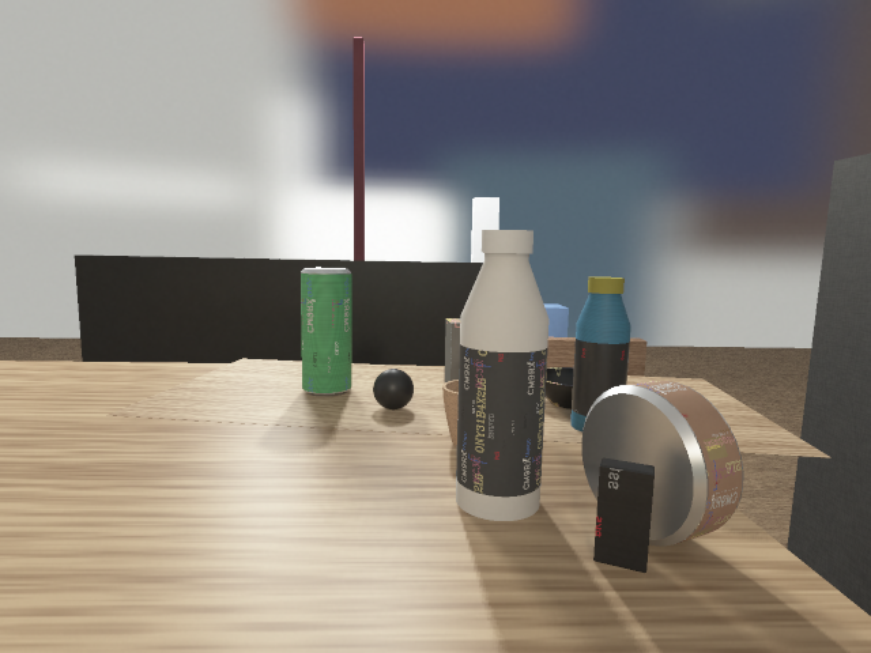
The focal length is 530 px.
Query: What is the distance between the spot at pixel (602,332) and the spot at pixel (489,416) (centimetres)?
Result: 18.7
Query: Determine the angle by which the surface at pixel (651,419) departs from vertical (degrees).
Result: 0
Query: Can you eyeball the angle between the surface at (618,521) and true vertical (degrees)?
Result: 0
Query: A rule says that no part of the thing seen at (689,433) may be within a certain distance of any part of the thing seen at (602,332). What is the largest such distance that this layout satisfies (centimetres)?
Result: 11.8
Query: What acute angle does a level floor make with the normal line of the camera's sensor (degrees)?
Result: 8
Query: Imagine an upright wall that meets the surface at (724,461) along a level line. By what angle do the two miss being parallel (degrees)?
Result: 19
